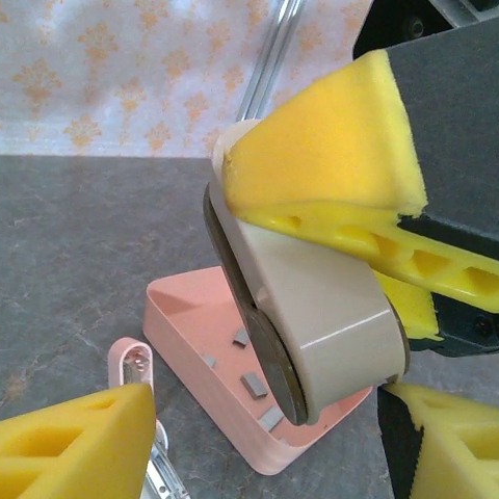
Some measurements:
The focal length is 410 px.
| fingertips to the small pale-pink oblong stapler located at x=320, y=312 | 2.9 centimeters |
